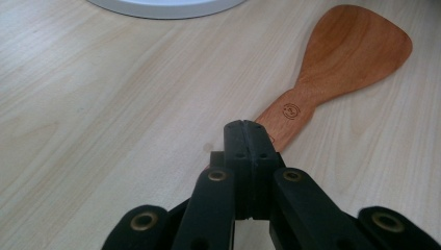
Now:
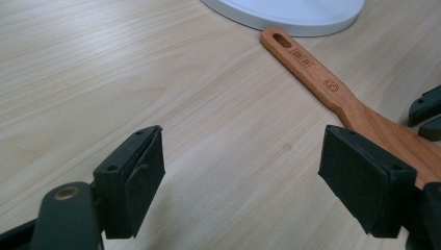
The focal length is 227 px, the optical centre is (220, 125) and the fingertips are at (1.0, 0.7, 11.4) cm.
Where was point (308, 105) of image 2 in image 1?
[226, 92]
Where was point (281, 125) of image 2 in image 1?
[199, 124]
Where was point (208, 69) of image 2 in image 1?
[107, 83]
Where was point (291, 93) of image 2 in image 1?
[205, 84]
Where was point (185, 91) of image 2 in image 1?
[84, 117]
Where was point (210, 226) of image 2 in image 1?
out of view
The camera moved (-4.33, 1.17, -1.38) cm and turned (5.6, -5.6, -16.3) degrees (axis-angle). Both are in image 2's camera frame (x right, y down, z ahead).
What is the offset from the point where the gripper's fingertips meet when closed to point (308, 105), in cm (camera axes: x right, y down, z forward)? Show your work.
In image 1: (226, 92)
Lens distortion: small
Without the rotation = (226, 92) rotated by (-5.6, 5.6, 16.3) degrees = (254, 120)
Disparity in x = 254 − 308 = -54 px
Pixels from centre = 254 − 220 = 34 px
Depth = (focal length × move right − pixels from centre × move ahead) ÷ disparity = (227 × (-4.33) − 34 × (-1.38)) ÷ (-54) = (-982.91 − (-46.92)) ÷ (-54) = -935.99 ÷ (-54) = 17.3 cm
Right of the camera = (x − centre x) × depth ÷ focal length = (308 − 220) × 17.3 ÷ 227 = 6.7 cm
Down from the camera = (y − centre y) × depth ÷ focal length = (105 − 125) × 17.3 ÷ 227 = -1.5 cm
From the fingertips = (right, down, depth) − fingertips = (6.7, -1.5, 17.3) − (1.0, 0.7, 11.4) = (5.7, -2.2, 5.9) cm
Between the fingers? no
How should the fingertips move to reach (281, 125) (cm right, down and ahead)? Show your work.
In image 1: (199, 124)
Lens distortion: small
Without the rotation = (199, 124) rotated by (-5.6, 5.6, 16.3) degrees = (219, 143)
Disparity in x = 219 − 281 = -62 px
Pixels from centre = 219 − 220 = -1 px
Depth = (focal length × move right − pixels from centre × move ahead) ÷ disparity = (227 × (-4.33) − (-1) × (-1.38)) ÷ (-62) = (-982.91 − 1.38) ÷ (-62) = -984.29 ÷ (-62) = 15.9 cm
Right of the camera = (x − centre x) × depth ÷ focal length = (281 − 220) × 15.9 ÷ 227 = 4.3 cm
Down from the camera = (y − centre y) × depth ÷ focal length = (125 − 125) × 15.9 ÷ 227 = 0.0 cm
From the fingertips = (right, down, depth) − fingertips = (4.3, 0.0, 15.9) − (1.0, 0.7, 11.4) = (3.3, -0.7, 4.5) cm
Between the fingers? no
